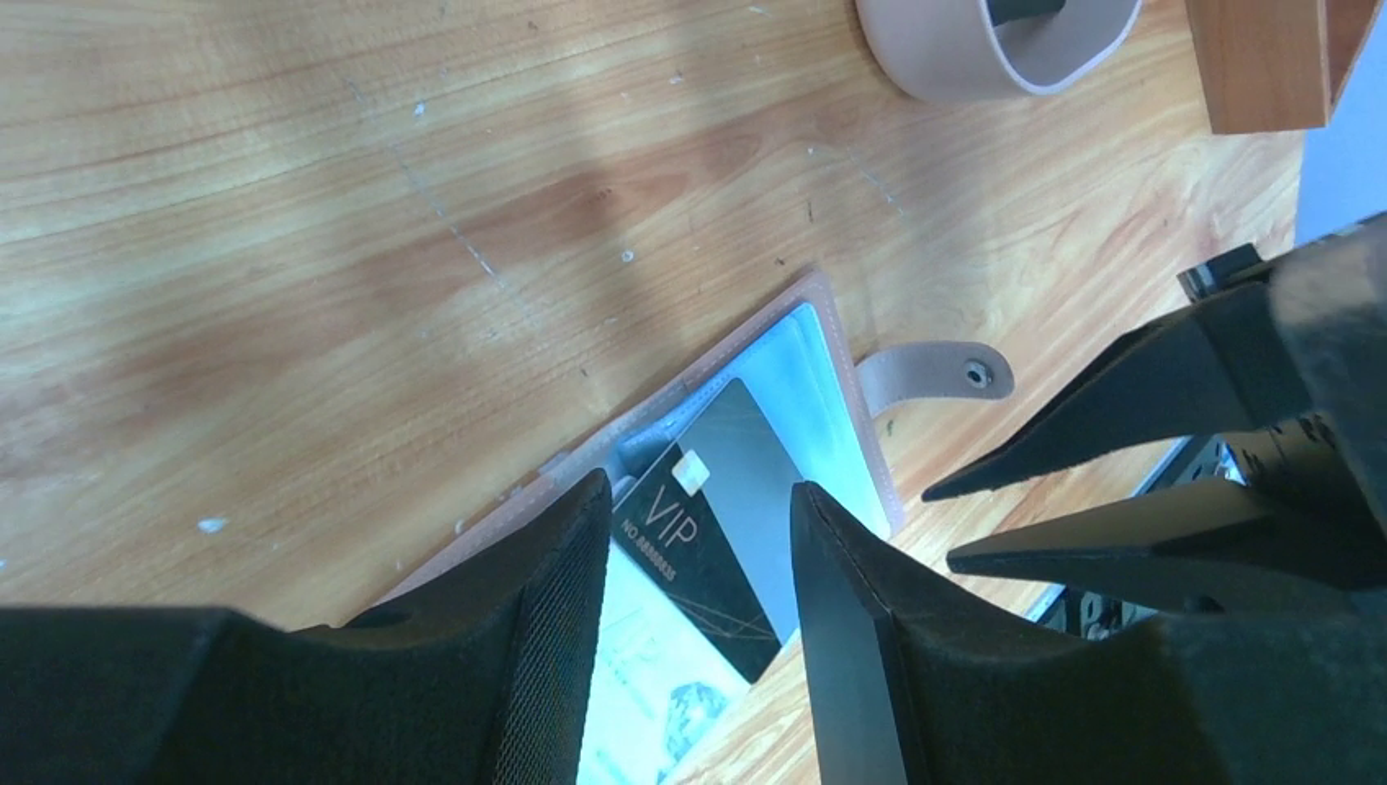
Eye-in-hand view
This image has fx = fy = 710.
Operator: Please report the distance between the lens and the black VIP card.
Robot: 18.8 centimetres
